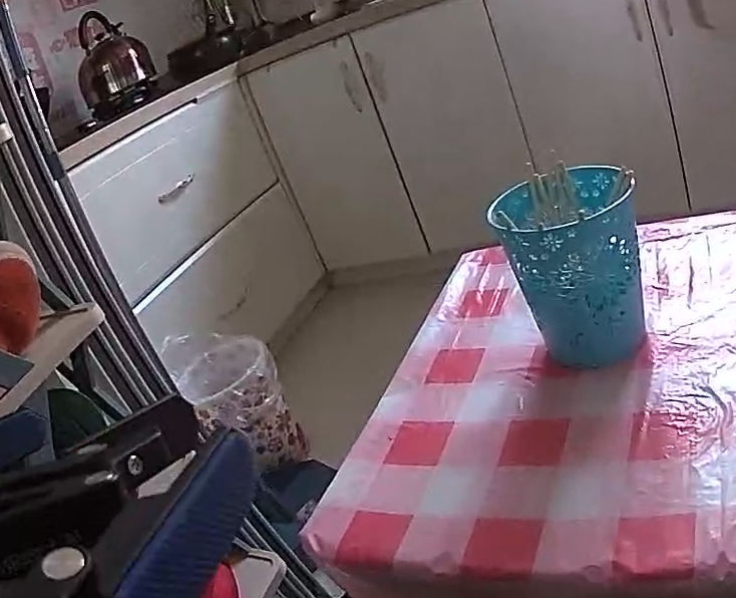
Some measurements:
3 ft — is the cloth at 636,472 closer than that to the camera? (Y/N)
Y
What depth does the camera see pixel 91,140 at (feet)? Just the number.
4.1
Who's farther from the camera here, pixel 445,274 or pixel 563,332?
pixel 445,274
